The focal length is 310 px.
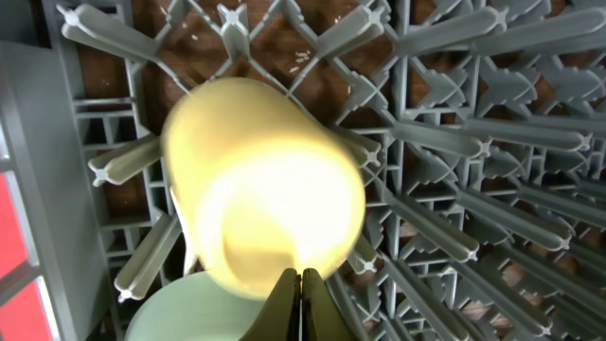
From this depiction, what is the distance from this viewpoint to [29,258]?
5.73 inches

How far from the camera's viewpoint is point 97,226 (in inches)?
7.59

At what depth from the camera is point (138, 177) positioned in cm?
20.4

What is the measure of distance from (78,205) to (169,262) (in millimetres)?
71

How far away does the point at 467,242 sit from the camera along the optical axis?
0.153m

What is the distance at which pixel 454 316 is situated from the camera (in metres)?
0.175

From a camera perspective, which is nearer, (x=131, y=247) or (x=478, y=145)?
(x=478, y=145)

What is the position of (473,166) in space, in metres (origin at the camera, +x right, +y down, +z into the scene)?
(0.130, -0.003, 0.228)

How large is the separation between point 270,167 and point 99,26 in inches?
3.18

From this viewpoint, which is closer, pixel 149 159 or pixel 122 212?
pixel 149 159

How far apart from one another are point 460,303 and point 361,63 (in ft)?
0.700

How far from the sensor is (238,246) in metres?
0.107

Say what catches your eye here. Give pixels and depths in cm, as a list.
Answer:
- bowl (189, 317): 15.1 cm

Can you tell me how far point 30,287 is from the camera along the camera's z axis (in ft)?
0.469

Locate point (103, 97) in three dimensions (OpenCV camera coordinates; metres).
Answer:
(-0.119, -0.044, 0.184)

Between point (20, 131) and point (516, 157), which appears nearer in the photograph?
point (20, 131)

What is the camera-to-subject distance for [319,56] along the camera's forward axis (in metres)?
0.191

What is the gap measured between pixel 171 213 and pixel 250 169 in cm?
11.9
